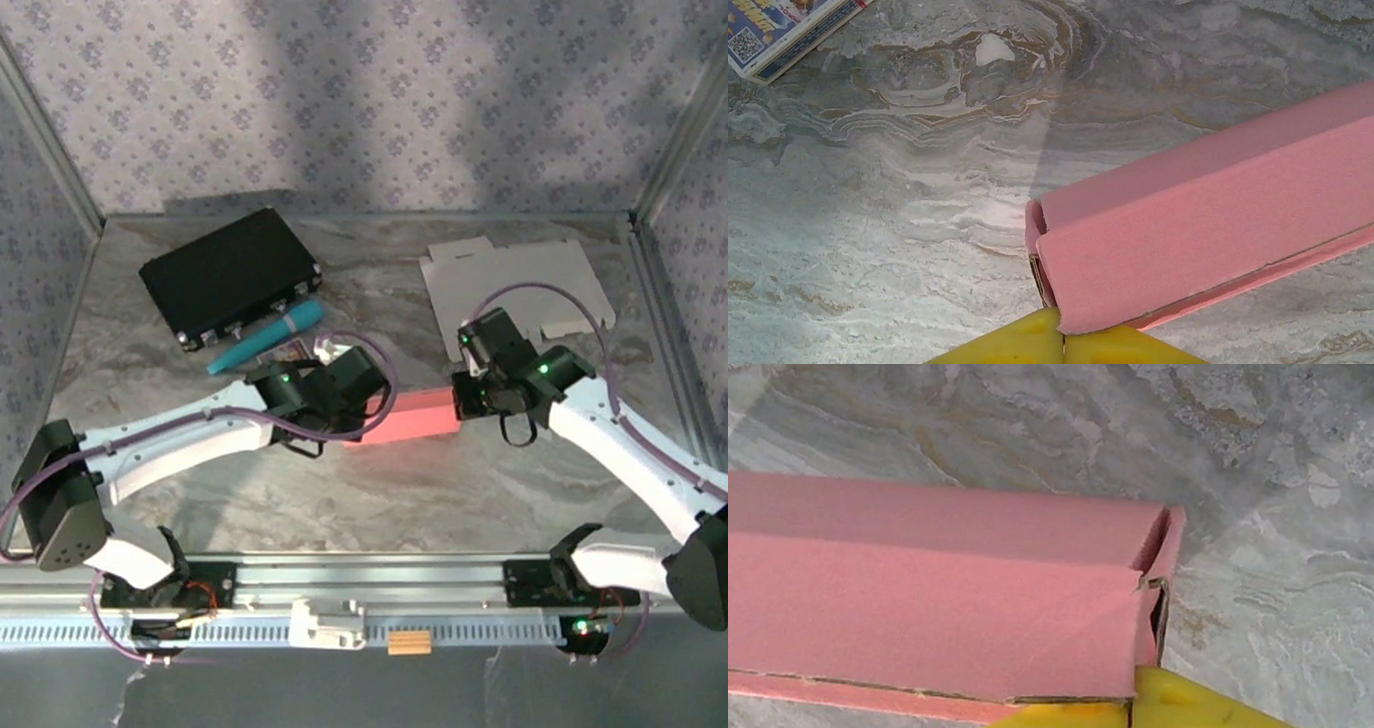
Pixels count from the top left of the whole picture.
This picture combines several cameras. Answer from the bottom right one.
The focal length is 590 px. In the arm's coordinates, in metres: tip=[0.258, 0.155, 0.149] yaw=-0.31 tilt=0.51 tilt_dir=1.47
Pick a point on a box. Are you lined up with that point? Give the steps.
Box: pixel (895, 585)
Spot straight below the gripper: (1168, 591)
Error right in the image ≈ -0.038 m
Error up in the image ≈ 0.019 m
Image right, in the arm's axes = (cos(yaw), sin(yaw)) = (cos(-0.31), sin(-0.31)) = (0.952, -0.305)
Image up, in the arm's axes = (-sin(yaw), cos(yaw)) = (0.305, 0.952)
Move = error right · image right + error up · image up = -0.038 · (0.952, -0.305) + 0.019 · (0.305, 0.952) = (-0.030, 0.030) m
Target = tip + move = (0.258, 0.155) + (-0.030, 0.030) = (0.228, 0.185) m
Distance to move = √((-0.030)² + 0.030²) = 0.042 m
Lined up (within 0.02 m)? 0.042 ≥ 0.02, so no
